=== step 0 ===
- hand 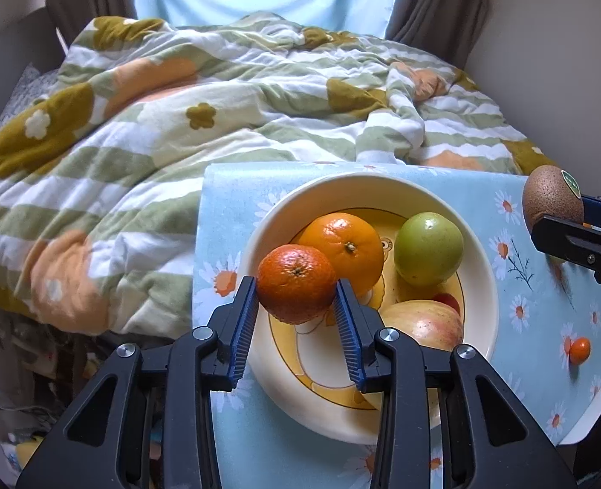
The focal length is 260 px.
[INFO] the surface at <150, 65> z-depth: 45 centimeters
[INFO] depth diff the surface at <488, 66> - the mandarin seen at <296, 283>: 70 centimeters
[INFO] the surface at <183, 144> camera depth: 47 centimeters
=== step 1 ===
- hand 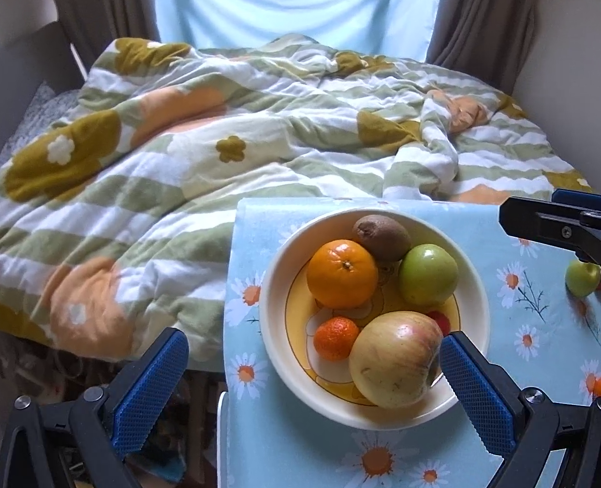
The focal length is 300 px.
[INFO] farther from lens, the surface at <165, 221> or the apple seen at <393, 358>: the surface at <165, 221>
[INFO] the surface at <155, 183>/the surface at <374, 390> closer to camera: the surface at <374, 390>
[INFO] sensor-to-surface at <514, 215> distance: 11 centimeters
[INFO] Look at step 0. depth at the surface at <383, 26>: 102 centimeters
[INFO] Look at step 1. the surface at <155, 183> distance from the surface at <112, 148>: 19 centimeters
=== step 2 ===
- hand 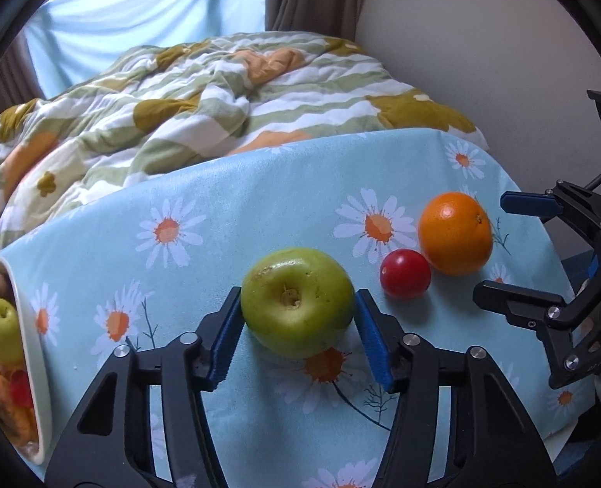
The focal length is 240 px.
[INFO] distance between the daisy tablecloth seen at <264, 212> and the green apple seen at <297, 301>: 8 centimeters
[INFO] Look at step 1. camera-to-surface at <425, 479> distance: 17 centimeters
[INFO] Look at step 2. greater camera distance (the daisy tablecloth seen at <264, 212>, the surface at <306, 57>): the surface at <306, 57>
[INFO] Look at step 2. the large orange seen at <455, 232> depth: 12 centimeters
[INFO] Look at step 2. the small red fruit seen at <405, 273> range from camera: 13 centimeters
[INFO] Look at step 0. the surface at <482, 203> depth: 26 centimeters
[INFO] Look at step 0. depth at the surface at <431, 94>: 68 centimeters
